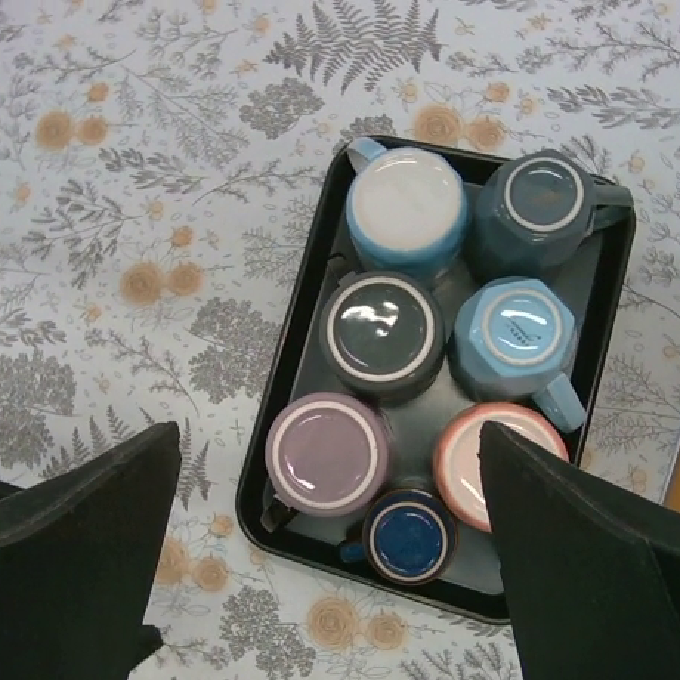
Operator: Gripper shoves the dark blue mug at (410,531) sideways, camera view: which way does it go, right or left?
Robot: Right.
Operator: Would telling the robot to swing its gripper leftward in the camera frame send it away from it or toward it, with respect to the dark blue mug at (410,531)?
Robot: Away from it.
